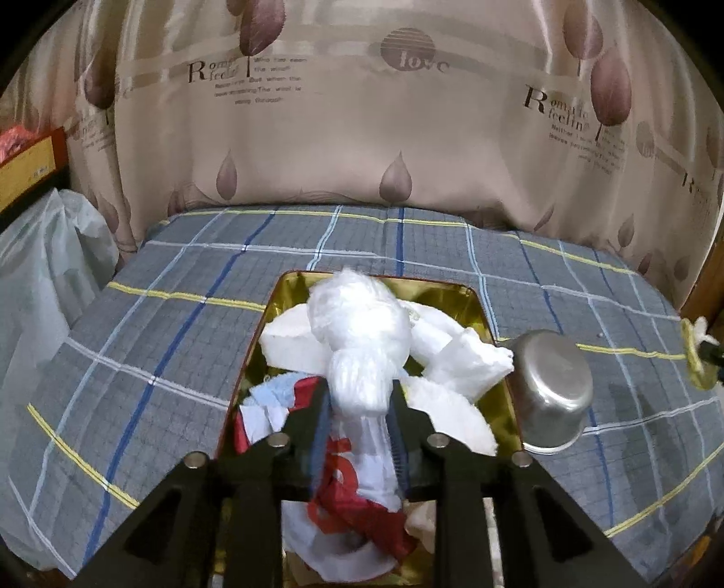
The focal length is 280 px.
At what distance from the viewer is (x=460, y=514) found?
48 millimetres

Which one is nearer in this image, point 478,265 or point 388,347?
point 388,347

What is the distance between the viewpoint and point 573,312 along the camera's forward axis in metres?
0.296

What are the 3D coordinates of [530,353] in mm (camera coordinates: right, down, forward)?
(143, 34, 195)

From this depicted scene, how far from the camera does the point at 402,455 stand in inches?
2.99

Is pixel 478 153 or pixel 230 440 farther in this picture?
pixel 478 153

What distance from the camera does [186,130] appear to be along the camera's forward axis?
0.347 m

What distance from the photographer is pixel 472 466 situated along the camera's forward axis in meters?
0.064

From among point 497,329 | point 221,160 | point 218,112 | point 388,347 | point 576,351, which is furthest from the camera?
point 221,160

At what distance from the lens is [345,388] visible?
107 millimetres

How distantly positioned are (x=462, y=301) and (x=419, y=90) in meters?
0.317

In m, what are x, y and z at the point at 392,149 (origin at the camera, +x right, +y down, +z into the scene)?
(0.054, -0.248, 0.369)

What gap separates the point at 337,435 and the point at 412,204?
385 mm

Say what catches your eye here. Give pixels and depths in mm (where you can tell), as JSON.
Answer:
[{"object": "gold-lined tin tray", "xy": [479, 311], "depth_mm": 220}, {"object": "crumpled clear plastic bag", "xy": [362, 325]}, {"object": "small steel bowl", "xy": [552, 388], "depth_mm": 171}, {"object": "grey plaid cloth", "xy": [172, 325], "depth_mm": 244}, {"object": "beige curtain", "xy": [362, 136], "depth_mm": 356}, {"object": "pale plastic sack", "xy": [40, 280]}]

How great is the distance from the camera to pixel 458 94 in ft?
0.966

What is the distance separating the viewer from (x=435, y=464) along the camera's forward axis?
70 millimetres

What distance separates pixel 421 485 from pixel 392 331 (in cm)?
7.1

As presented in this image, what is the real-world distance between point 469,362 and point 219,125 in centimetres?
48.6
